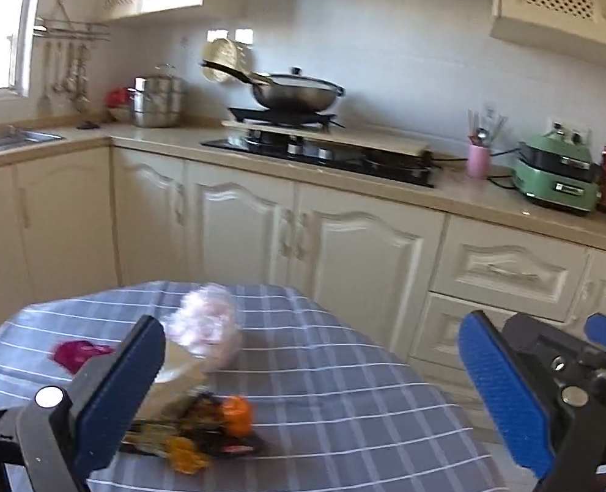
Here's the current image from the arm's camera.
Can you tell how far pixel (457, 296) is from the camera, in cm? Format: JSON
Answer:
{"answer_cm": 93.5}
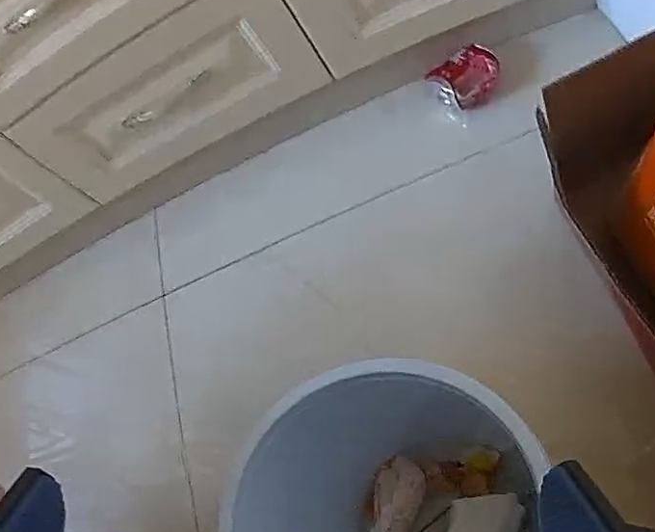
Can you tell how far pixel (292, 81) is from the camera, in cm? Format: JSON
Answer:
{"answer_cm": 77.4}
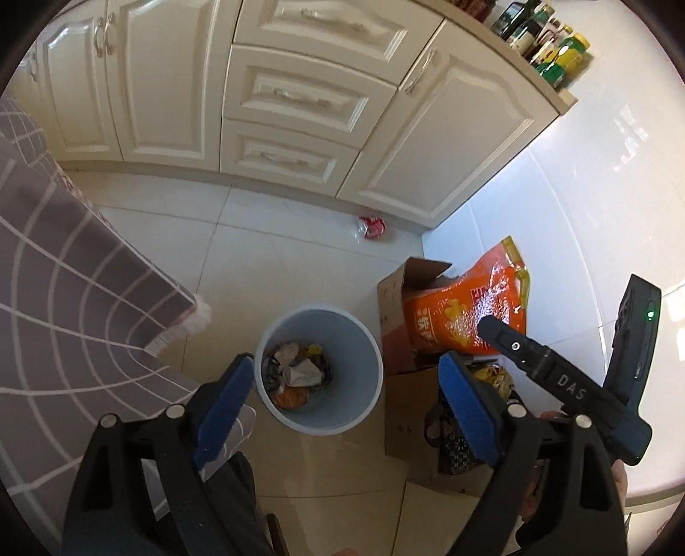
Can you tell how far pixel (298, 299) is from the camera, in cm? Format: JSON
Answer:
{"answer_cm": 76.8}
